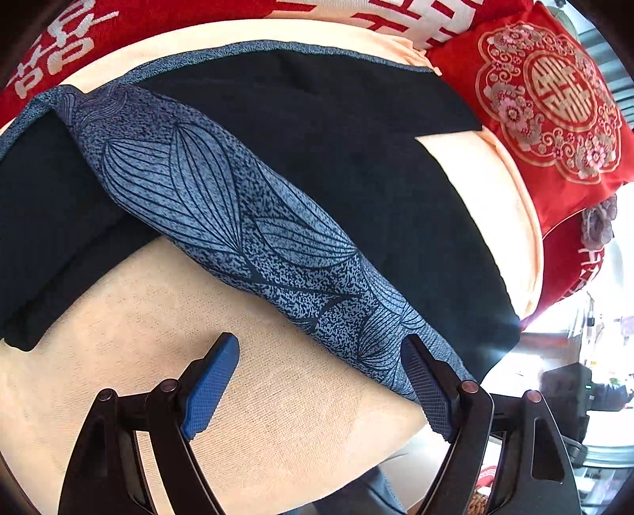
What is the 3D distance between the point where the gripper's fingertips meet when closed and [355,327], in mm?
21

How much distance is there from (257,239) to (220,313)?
50mm

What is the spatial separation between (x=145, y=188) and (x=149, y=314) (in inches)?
2.63

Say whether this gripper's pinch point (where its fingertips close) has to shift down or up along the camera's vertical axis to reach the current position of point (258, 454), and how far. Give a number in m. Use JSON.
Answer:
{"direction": "down", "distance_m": 0.082}

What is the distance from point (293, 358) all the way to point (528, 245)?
0.385 m

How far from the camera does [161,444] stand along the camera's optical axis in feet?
0.138

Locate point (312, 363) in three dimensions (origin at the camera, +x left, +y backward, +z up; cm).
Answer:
(0.4, -14.2, -5.7)

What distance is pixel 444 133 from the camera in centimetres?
22.9

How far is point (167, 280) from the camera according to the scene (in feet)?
0.380

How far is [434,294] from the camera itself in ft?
0.569

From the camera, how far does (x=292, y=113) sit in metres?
0.141

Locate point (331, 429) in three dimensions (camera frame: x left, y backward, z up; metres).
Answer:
(-0.009, -0.140, -0.108)

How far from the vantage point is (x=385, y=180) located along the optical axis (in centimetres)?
16.2

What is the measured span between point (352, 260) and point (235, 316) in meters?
0.070

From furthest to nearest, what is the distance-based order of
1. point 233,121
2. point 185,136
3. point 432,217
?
point 432,217, point 233,121, point 185,136

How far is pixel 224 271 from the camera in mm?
106

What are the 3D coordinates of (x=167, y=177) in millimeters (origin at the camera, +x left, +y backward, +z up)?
(67, -88, 41)

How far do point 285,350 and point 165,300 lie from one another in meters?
0.074

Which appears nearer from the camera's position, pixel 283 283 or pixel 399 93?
pixel 283 283

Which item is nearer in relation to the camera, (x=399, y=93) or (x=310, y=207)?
(x=310, y=207)

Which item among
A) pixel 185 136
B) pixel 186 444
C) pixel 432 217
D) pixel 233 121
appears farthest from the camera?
pixel 432 217

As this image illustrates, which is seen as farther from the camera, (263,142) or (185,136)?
(263,142)

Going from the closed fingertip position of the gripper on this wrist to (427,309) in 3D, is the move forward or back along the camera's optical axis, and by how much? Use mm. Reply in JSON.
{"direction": "forward", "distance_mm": 40}

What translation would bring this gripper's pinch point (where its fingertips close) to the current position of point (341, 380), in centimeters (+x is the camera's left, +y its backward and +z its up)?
(-1.6, -1.8, -3.8)

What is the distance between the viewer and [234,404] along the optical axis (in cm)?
11.9

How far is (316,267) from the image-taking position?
0.116m

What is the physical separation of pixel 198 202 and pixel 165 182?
0.019 metres
